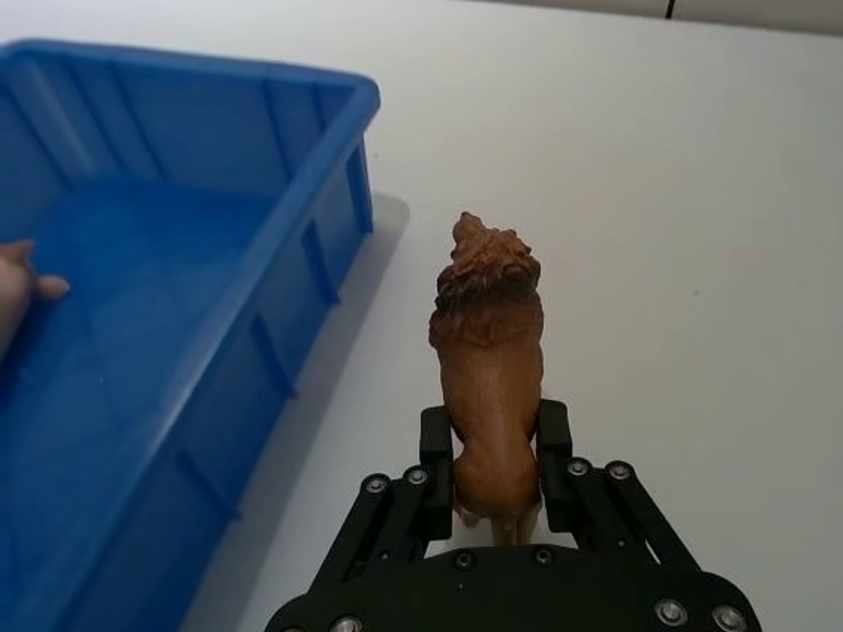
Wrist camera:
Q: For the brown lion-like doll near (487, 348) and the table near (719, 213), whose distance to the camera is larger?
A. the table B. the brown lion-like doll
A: A
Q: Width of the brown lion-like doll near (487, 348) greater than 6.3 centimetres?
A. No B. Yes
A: A
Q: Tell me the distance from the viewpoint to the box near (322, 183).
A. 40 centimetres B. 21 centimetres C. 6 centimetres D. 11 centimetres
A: B
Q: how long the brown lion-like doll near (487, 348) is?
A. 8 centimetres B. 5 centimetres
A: A
